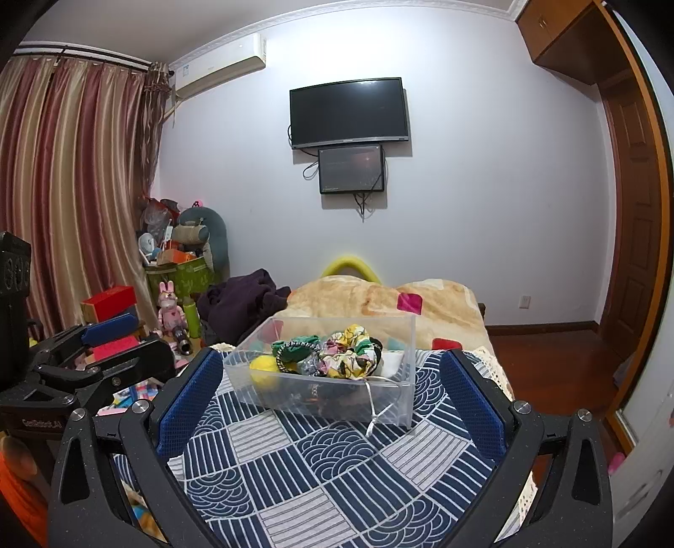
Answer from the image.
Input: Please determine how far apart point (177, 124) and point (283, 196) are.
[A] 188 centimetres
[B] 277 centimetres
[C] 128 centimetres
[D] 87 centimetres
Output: [C] 128 centimetres
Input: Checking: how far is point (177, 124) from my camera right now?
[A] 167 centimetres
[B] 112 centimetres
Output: [A] 167 centimetres
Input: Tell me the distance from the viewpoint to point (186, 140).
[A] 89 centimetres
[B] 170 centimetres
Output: [B] 170 centimetres
